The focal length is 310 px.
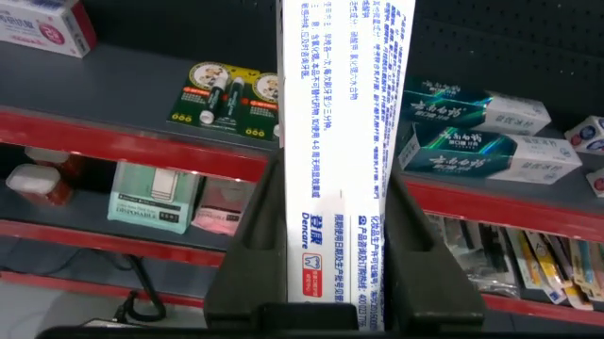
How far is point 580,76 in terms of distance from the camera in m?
0.566

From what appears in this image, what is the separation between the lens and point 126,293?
1.019m

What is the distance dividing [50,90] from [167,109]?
0.136 m

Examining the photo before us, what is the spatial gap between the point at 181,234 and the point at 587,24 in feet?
2.792

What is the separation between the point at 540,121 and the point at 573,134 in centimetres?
9.6

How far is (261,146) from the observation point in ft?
1.198

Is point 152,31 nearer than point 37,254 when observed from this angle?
Yes

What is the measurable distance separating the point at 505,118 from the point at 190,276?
3.226 ft

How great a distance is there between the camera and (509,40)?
0.534 meters

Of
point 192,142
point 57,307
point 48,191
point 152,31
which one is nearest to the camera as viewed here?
point 192,142

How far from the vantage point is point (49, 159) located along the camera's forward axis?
0.703m

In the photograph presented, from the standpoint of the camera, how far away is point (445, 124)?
430 millimetres

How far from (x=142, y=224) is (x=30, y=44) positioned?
414mm

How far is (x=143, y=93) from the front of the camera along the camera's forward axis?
389 mm

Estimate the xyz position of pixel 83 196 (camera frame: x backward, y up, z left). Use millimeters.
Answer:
(-739, -59, 498)

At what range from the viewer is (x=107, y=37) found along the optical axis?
0.444 meters

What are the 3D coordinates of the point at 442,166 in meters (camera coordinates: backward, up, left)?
(-0.370, 0.006, -0.175)

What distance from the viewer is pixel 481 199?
37.9 cm

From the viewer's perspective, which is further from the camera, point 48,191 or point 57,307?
point 57,307

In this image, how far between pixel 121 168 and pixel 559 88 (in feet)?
2.931

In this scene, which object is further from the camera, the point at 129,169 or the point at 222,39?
the point at 129,169

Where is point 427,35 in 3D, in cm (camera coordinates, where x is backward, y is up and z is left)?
(-54.1, 23.9, -23.1)

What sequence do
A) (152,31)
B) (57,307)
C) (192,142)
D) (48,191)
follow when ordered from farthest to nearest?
(57,307), (48,191), (152,31), (192,142)
